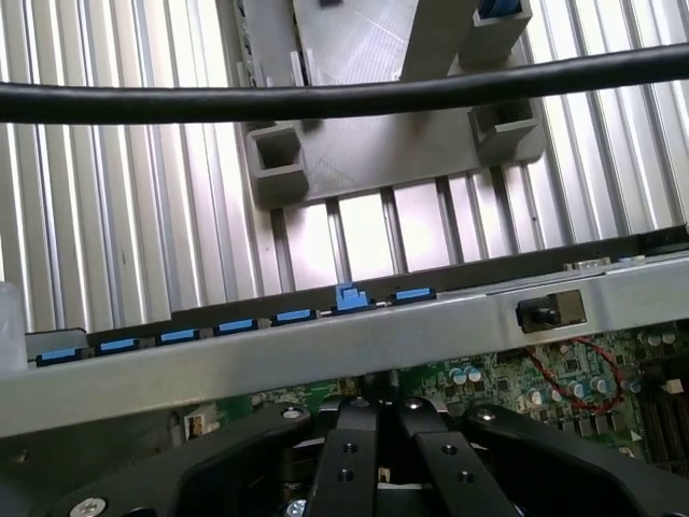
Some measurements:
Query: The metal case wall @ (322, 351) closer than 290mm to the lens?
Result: Yes.
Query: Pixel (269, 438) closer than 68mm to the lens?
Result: No.
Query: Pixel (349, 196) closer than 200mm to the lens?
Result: No.
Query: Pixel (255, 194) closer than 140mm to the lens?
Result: No.
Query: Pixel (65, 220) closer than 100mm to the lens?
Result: No.
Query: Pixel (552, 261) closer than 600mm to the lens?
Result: Yes.
